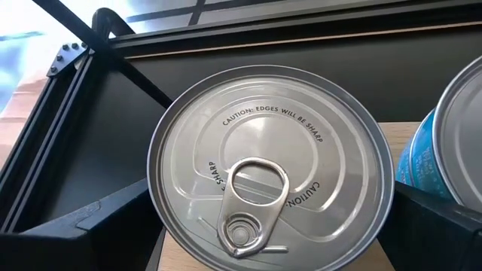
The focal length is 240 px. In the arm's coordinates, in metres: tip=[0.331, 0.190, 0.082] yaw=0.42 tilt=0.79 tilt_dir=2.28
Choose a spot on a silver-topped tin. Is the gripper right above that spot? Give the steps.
Silver-topped tin: at (272, 157)
Where the gripper would land: (265, 180)
Error right in the picture ≈ 0.008 m
Error up in the picture ≈ 0.002 m
Picture right, in the arm's axes = (cos(yaw), sin(yaw)) = (cos(0.42), sin(0.42)) = (0.913, 0.408)
Picture up, in the arm's axes = (-sin(yaw), cos(yaw)) = (-0.408, 0.913)
Move = error right * picture right + error up * picture up = 0.008 * (0.913, 0.408) + 0.002 * (-0.408, 0.913) = (0.006, 0.005) m
Target = tip + move = (0.331, 0.190) + (0.006, 0.005) = (0.337, 0.195) m
Length of the move = sqrt(0.006^2 + 0.005^2) = 0.008 m
Lined up (within 0.02 m)? 0.008 < 0.02, so yes
